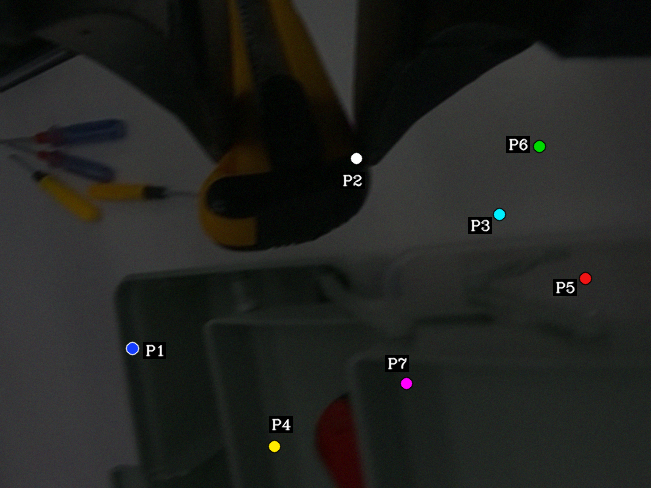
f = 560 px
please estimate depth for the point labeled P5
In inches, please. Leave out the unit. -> 15.3
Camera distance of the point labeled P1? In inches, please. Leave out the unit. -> 17.5
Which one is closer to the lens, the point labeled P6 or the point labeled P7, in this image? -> point labeled P7
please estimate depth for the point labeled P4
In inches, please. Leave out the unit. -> 14.2
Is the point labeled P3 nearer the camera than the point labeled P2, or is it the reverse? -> point labeled P2
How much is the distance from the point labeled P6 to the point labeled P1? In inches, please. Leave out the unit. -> 13.6
